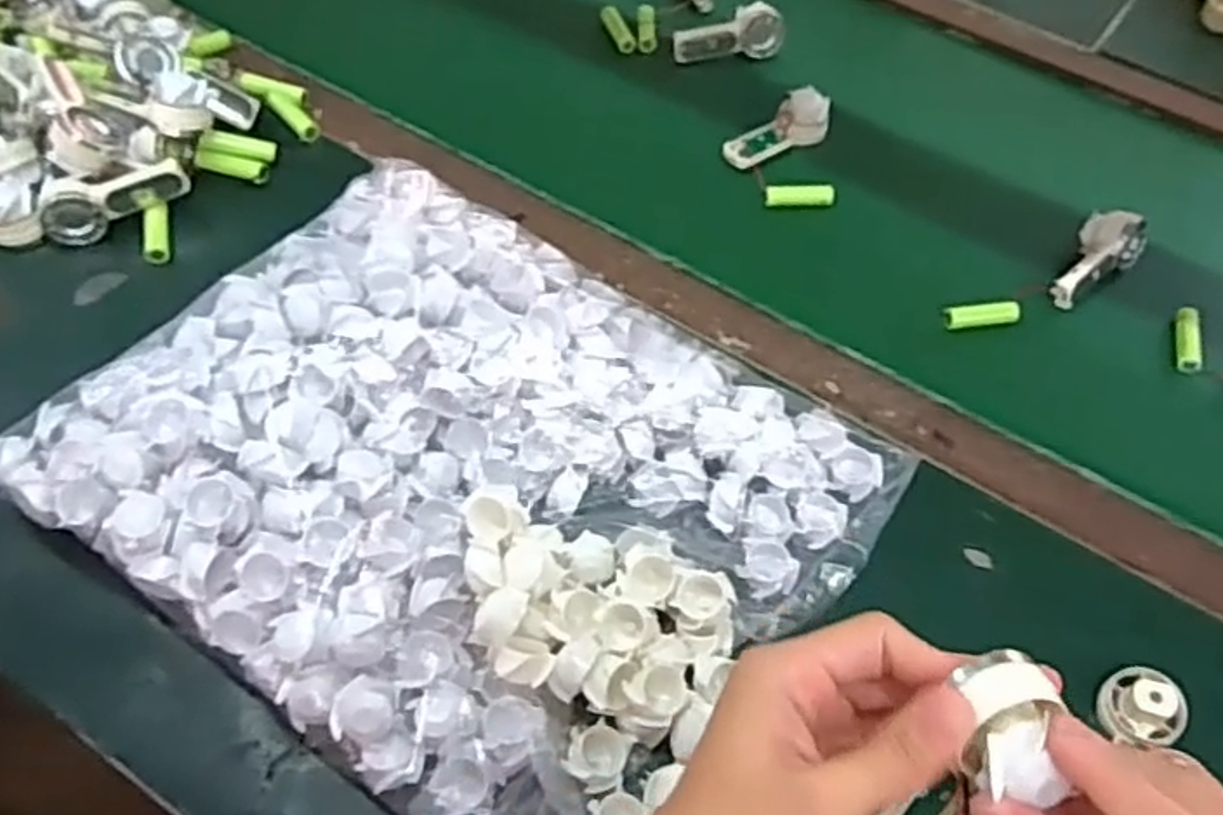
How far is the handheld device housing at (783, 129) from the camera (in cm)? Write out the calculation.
Endpoints: (734, 170), (827, 97)
True span ≈ 9.1 cm
Apparent span = √((827 - 734)² + (170 - 97)²) = 118 px
Focal length ≈ 1000 px
Distance from the camera = focal length · true span / apparent span = 1000 · 9.1 / 118 = 77.1 cm
